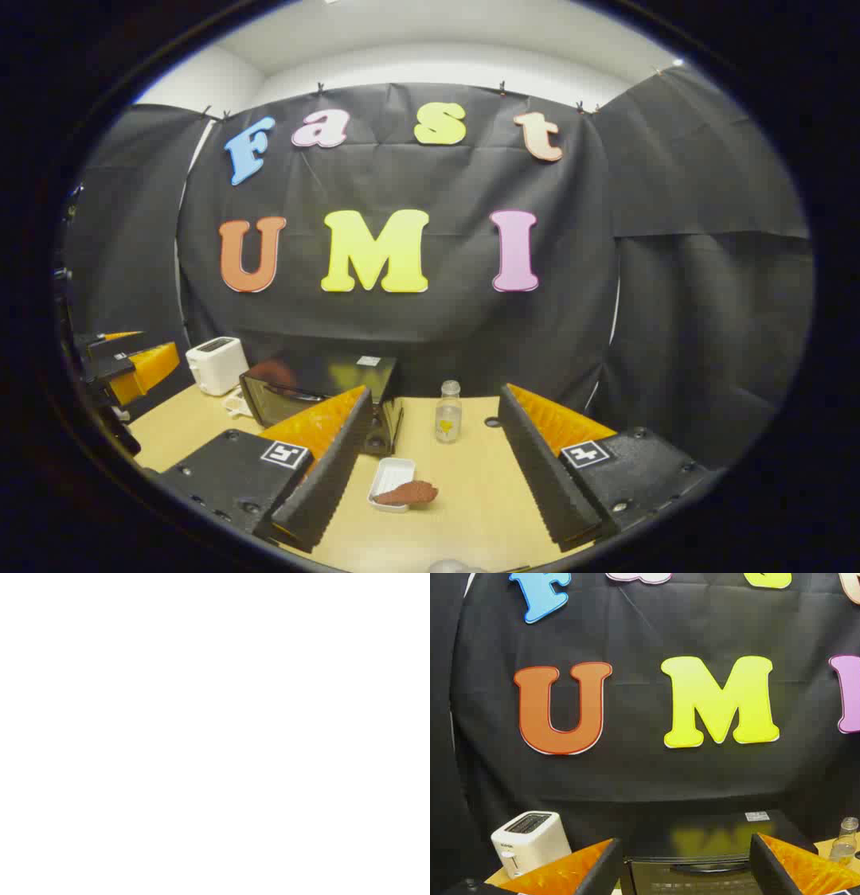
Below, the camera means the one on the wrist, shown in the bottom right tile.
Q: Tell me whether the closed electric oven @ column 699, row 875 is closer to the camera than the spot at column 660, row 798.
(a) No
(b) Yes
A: (b)
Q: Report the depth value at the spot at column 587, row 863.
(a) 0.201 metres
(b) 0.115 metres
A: (b)
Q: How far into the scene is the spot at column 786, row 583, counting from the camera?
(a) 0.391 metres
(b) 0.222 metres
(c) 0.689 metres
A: (c)
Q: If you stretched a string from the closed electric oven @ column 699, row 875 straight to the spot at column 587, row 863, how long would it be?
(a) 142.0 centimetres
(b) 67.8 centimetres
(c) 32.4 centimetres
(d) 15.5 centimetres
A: (c)
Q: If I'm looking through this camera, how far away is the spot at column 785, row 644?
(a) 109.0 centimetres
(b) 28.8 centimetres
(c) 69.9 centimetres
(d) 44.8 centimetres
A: (c)
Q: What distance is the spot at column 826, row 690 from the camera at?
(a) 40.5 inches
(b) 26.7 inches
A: (b)
